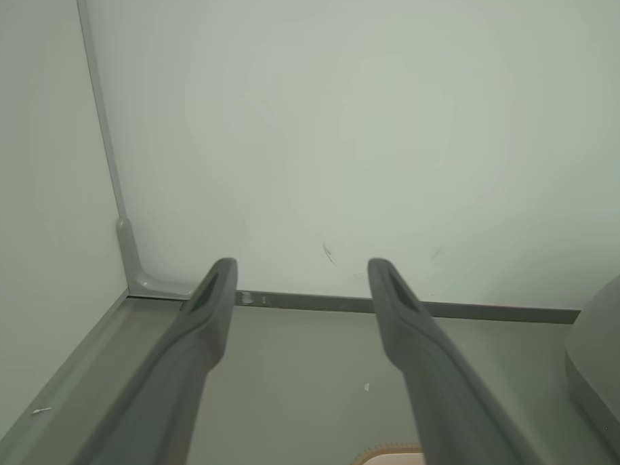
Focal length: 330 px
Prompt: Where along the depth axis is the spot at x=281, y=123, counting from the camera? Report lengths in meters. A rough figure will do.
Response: around 0.67 m

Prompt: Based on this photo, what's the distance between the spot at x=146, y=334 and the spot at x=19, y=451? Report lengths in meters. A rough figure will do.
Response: around 0.30 m

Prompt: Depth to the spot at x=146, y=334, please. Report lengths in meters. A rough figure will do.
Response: around 0.77 m

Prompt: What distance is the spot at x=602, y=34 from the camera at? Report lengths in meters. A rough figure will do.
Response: around 0.57 m

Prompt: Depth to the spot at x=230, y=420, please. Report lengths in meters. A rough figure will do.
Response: around 0.60 m

